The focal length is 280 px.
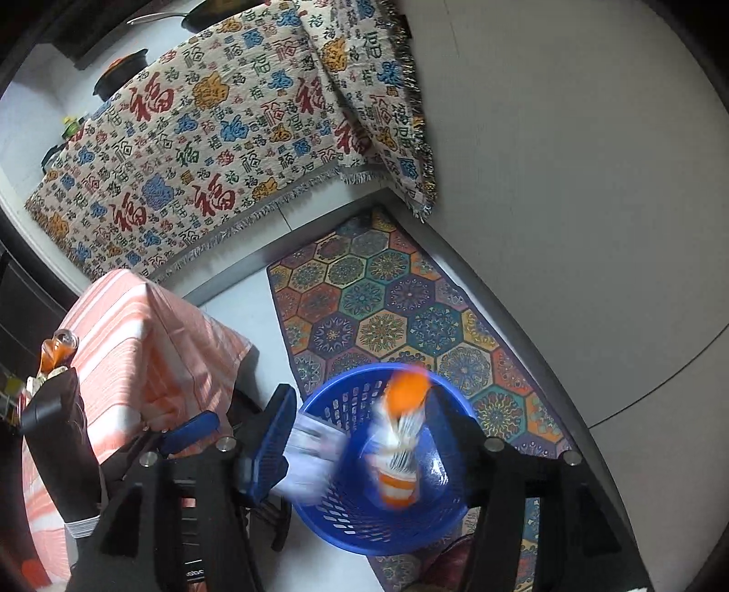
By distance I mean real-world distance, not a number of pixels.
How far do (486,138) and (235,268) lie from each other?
0.875 meters

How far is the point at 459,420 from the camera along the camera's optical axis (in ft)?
0.299

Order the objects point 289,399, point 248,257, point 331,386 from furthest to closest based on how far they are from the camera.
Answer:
point 248,257 > point 331,386 > point 289,399

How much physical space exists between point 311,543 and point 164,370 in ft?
1.494

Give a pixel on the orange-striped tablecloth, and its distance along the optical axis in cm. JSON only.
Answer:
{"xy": [137, 346], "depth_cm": 24.5}

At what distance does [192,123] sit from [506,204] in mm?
730

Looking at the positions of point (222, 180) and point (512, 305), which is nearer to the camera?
point (512, 305)

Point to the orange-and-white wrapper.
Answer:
[401,437]

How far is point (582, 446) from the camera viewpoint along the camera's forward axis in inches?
14.45

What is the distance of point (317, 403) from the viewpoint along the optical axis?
1.233 feet

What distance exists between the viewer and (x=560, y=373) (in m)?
0.393

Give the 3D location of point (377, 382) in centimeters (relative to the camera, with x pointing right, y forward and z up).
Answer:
(2.8, 40.2, -9.9)

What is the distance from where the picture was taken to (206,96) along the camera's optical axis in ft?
1.501

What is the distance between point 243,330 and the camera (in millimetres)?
841

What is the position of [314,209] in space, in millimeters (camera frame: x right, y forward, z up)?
(-142, 864, 345)

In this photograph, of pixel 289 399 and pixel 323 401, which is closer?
pixel 289 399

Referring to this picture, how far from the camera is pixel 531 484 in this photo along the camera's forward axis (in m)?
0.060

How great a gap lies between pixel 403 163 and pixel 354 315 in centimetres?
40.5

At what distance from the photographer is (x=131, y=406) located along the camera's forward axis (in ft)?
0.662

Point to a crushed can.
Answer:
[59,346]
